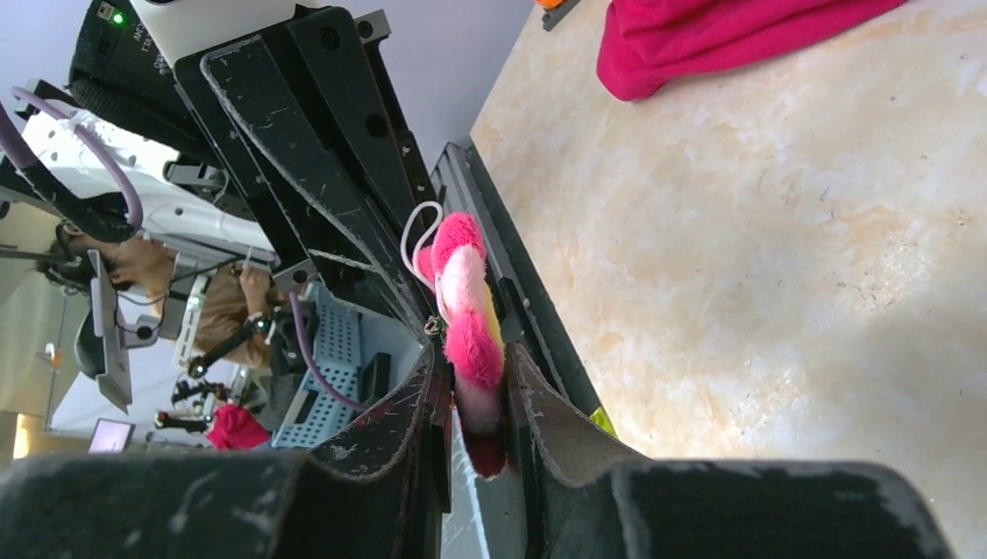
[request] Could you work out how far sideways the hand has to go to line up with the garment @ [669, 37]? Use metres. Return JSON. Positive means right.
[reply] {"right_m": 0.123}
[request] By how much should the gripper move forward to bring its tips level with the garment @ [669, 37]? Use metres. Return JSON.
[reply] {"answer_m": 0.261}
